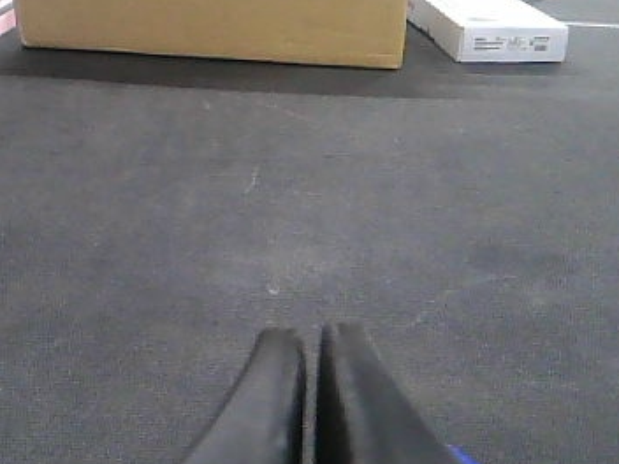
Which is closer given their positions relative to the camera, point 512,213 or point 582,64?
point 512,213

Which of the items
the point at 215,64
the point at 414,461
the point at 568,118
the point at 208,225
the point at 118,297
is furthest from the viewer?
the point at 215,64

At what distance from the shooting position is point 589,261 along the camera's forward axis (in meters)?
0.563

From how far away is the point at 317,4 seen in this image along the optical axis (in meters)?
0.966

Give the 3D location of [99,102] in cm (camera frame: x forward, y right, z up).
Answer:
(83.4, -20.3, 12.5)

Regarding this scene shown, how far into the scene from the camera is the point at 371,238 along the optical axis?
0.582 m

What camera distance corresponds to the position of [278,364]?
0.106 m

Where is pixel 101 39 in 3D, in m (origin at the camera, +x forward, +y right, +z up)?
(0.997, -0.241, 0.223)

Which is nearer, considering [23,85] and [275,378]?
[275,378]

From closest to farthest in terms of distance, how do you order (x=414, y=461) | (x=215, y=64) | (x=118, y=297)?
1. (x=414, y=461)
2. (x=118, y=297)
3. (x=215, y=64)

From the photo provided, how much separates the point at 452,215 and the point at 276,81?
373 millimetres

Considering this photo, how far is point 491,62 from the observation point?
104.8cm

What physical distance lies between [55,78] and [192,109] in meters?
0.178

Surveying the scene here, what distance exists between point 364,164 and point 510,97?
27.6 centimetres

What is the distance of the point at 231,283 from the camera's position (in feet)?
1.695

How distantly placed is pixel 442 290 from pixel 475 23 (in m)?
0.619

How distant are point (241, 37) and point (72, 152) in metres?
0.339

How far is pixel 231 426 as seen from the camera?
92 millimetres

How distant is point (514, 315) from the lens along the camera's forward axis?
495 millimetres

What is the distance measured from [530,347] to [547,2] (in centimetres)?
115.3

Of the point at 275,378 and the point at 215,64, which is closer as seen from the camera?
the point at 275,378

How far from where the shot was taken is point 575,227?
610mm

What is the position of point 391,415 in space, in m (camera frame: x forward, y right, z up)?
(0.095, 0.009, -0.020)
